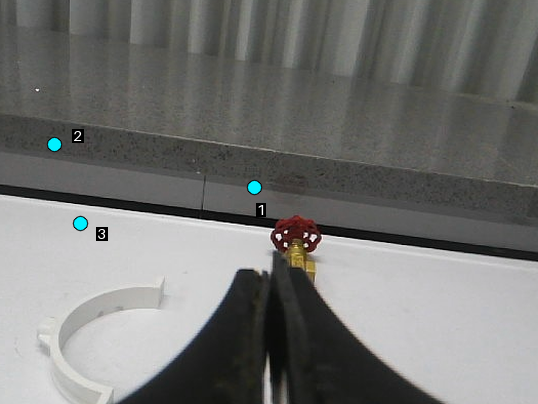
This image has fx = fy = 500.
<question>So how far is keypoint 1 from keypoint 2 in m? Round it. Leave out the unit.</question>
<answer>0.23</answer>
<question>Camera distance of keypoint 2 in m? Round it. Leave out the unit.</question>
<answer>0.56</answer>
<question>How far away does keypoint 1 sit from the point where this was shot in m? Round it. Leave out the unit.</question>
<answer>0.58</answer>
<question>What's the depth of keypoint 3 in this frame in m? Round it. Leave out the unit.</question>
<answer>0.54</answer>
